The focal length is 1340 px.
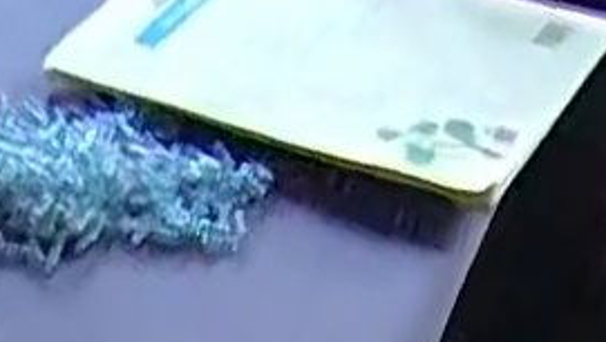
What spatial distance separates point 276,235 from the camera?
49.2cm

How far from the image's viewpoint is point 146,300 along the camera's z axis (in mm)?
471

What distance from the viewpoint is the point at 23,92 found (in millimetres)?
569

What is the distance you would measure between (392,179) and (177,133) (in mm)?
93

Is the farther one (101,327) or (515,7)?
(515,7)

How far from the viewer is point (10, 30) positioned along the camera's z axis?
0.60m

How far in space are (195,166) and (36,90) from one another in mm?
97

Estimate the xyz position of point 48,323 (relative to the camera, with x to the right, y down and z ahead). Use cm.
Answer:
(-8.8, 5.3, 46.0)

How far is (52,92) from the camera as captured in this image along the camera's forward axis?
0.57 meters

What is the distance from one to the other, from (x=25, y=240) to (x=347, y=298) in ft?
0.40

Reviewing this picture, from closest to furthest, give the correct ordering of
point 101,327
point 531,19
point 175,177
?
point 101,327 < point 175,177 < point 531,19

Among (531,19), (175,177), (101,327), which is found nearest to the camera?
(101,327)

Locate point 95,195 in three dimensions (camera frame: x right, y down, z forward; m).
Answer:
(-0.079, 0.010, 0.507)

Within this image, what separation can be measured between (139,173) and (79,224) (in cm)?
3.4

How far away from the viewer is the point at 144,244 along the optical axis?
493 millimetres

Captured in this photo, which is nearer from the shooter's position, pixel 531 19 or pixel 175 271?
pixel 175 271

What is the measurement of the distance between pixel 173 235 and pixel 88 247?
3.2 cm

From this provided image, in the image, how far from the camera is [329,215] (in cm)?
49.9

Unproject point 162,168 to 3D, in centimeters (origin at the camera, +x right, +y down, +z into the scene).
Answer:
(-5.5, -0.1, 51.7)

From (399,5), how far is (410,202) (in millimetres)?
146

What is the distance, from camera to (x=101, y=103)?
0.56 meters

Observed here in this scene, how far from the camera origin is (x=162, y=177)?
1.684 ft

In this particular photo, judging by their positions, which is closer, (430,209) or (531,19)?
(430,209)
